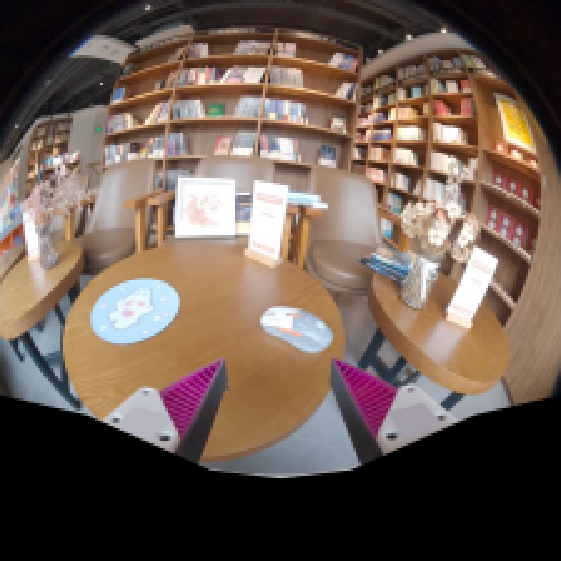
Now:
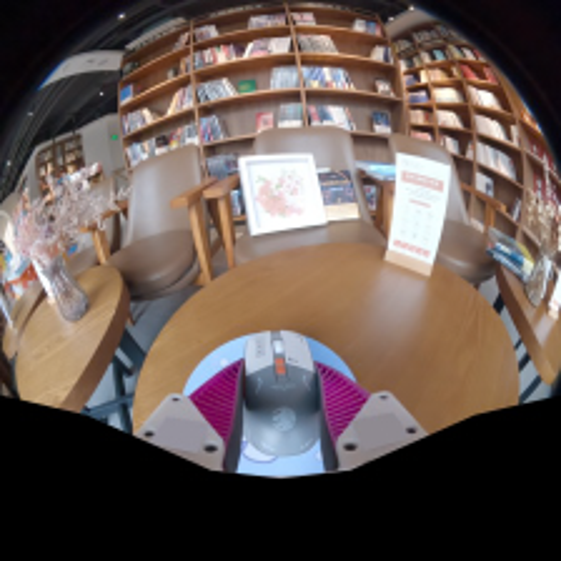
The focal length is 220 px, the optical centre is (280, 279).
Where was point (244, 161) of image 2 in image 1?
[181, 180]
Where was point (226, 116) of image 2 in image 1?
[192, 134]
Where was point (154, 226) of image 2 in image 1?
[110, 221]
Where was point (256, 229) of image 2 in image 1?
[179, 233]
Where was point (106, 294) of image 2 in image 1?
[69, 257]
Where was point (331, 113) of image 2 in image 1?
[280, 145]
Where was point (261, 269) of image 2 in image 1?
[162, 252]
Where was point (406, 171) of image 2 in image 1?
[261, 193]
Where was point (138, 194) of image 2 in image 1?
[105, 192]
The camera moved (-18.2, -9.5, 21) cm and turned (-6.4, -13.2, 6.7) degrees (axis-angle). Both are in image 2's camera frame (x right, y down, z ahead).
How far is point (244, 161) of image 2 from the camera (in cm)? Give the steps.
In image 1: (181, 180)
Lens distortion: too large to triangulate
Depth by eye ≈ 68.1 cm
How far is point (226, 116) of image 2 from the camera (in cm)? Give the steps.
In image 1: (192, 134)
Lens distortion: too large to triangulate
Depth by eye ≈ 152.0 cm
